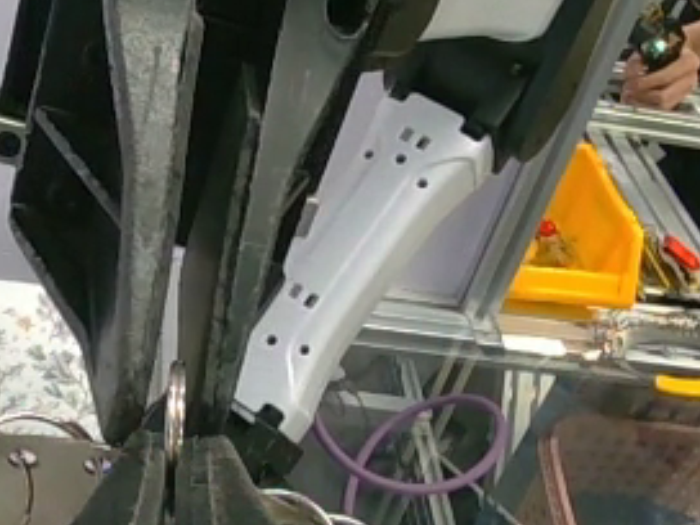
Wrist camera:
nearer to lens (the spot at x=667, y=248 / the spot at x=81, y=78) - the spot at x=81, y=78
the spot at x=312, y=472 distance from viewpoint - 70.4 centimetres
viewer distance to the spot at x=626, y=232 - 94.9 centimetres
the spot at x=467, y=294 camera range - 89.8 centimetres
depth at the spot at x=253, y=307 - 15.5 centimetres
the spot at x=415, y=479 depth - 73.3 centimetres
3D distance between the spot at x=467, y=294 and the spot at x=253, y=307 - 75.2 centimetres
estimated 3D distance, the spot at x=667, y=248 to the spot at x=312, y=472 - 51.9 centimetres
